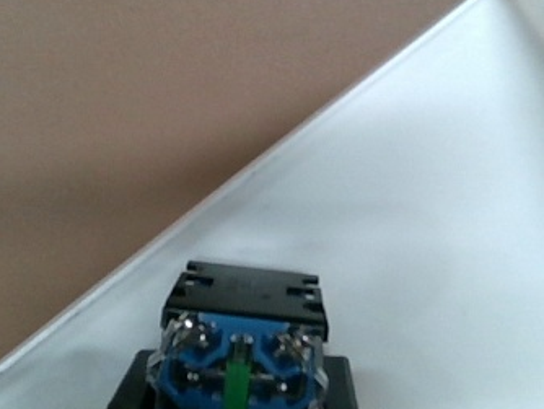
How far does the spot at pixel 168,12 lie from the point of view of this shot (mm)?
287 mm
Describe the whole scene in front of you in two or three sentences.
A smooth, pale white surface fills the right and lower part of the view, and a plain brown area fills the upper left, with a diagonal edge between them. At the bottom, a black and blue mechanism with a green strip in its middle reaches into the frame and looks like part of my gripper.
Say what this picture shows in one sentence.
It shows a black and blue gripper-like device with a green strip in front of a plain white surface that meets a brown area along a diagonal edge.
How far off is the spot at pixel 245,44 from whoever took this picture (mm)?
290 mm
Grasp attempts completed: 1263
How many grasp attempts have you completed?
1263 grasp attempts
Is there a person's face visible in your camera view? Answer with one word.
No
